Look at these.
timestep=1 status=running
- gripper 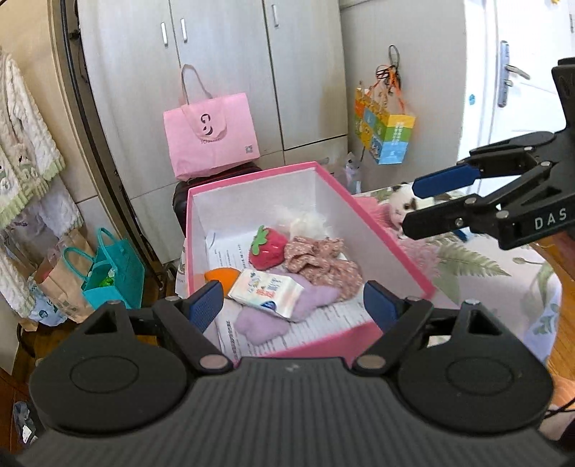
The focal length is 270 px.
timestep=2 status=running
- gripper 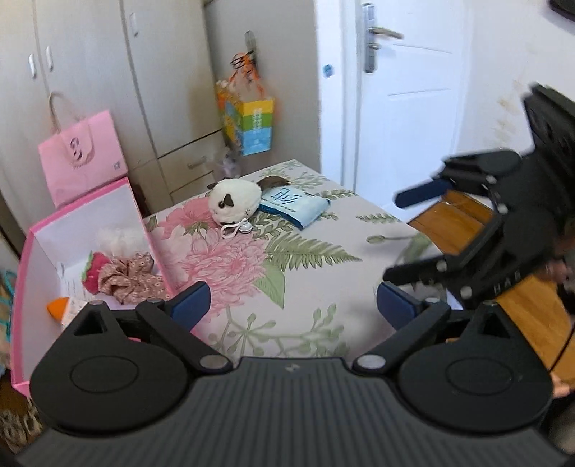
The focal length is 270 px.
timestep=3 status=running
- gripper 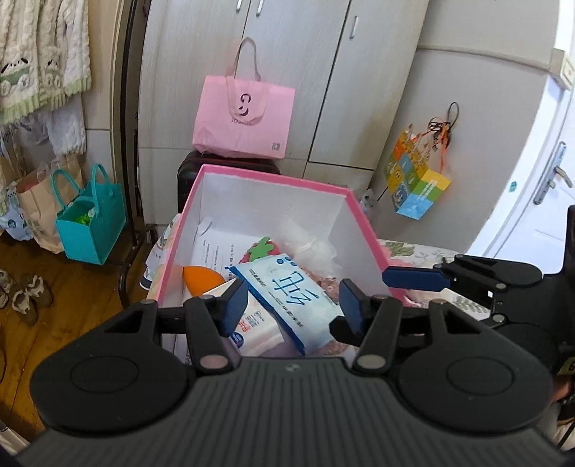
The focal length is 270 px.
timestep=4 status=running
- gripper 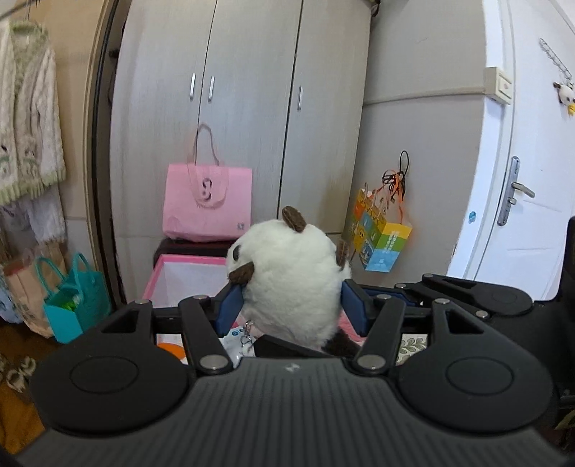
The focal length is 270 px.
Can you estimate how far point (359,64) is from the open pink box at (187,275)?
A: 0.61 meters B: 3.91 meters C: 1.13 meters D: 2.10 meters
C
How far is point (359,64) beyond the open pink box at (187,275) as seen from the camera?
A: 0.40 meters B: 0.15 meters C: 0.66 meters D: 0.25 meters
C
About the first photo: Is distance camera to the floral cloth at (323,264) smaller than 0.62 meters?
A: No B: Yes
B
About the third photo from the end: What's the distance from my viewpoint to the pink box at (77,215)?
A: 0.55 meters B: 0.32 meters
B
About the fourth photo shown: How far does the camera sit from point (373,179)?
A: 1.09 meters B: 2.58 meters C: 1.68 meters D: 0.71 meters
A
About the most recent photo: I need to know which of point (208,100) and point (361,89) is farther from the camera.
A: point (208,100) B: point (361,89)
B
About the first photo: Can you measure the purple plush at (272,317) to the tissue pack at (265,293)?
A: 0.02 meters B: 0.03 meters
B
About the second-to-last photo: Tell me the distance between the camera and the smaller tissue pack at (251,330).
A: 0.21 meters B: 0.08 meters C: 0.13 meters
A
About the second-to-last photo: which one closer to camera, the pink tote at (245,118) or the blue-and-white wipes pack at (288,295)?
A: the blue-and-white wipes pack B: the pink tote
A
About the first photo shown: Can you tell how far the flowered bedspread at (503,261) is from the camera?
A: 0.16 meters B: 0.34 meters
B
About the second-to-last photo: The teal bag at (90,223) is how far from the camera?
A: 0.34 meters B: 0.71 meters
B
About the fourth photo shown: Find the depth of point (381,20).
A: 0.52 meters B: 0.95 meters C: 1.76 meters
B
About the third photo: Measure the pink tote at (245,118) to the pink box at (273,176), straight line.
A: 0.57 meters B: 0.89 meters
A
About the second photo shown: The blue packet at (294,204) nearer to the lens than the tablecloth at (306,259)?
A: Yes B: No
B
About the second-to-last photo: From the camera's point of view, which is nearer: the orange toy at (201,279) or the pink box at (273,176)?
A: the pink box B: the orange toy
B
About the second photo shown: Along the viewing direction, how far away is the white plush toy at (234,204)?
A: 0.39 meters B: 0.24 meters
A
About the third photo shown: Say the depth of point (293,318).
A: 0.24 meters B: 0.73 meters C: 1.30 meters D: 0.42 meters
A
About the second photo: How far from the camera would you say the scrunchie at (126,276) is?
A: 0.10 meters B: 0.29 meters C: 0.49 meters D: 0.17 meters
B
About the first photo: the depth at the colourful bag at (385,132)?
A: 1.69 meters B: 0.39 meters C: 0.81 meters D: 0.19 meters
C
